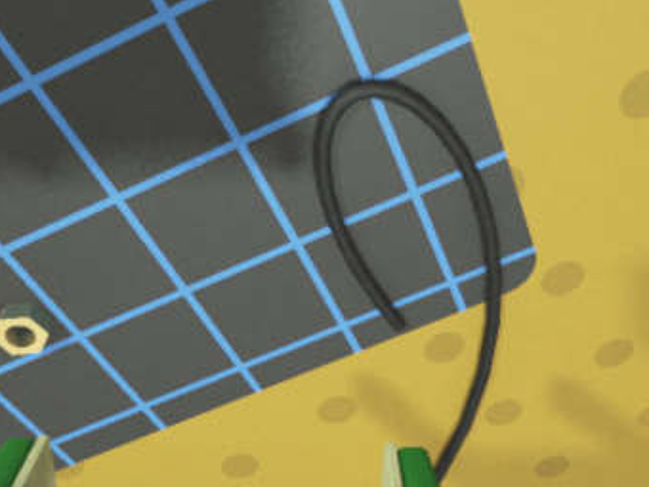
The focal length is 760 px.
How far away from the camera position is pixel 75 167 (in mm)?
228

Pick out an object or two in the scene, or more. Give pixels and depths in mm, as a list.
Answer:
- nut (18,337): 258 mm

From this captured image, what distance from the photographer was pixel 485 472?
34.5cm

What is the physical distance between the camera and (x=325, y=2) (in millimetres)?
210

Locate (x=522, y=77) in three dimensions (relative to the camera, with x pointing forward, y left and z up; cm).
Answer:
(23.1, -5.9, 4.9)

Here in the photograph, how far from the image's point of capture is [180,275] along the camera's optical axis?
25.7cm

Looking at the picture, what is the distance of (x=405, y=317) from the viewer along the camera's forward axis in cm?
28.1

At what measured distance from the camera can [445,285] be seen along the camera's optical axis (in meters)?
0.275

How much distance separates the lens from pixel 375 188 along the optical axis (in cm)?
24.7

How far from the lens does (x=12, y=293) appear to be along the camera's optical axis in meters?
0.252

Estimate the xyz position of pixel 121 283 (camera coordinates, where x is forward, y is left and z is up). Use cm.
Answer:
(25.5, 6.9, -1.4)
